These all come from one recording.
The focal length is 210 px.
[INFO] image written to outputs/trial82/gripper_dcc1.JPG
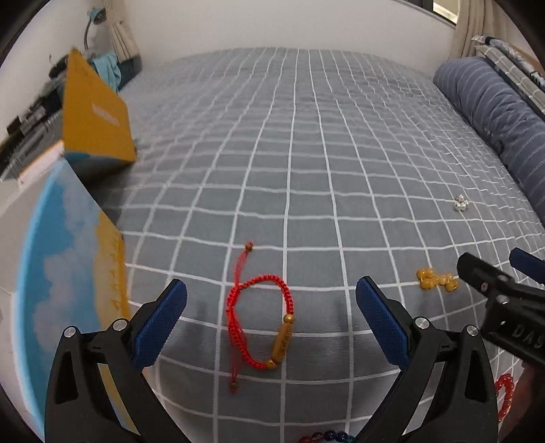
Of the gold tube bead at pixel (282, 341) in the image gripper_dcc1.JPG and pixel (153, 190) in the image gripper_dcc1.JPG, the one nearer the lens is the gold tube bead at pixel (282, 341) in the image gripper_dcc1.JPG.
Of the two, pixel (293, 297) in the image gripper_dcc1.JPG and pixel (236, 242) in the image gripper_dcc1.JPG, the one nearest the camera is pixel (293, 297) in the image gripper_dcc1.JPG.
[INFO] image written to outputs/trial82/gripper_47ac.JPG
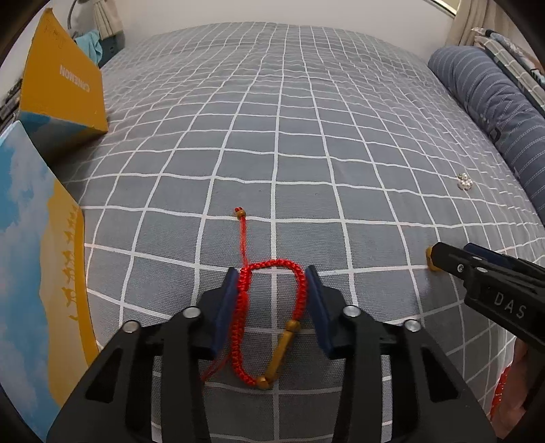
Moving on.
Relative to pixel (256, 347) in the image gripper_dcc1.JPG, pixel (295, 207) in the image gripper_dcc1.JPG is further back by 8.2 cm.
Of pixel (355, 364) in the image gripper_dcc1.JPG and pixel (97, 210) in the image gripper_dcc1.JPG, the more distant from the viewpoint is pixel (97, 210) in the image gripper_dcc1.JPG.
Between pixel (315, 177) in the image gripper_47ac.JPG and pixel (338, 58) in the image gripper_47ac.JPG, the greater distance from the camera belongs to pixel (338, 58) in the image gripper_47ac.JPG.
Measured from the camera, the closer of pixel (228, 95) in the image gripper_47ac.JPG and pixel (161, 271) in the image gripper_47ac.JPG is pixel (161, 271) in the image gripper_47ac.JPG.
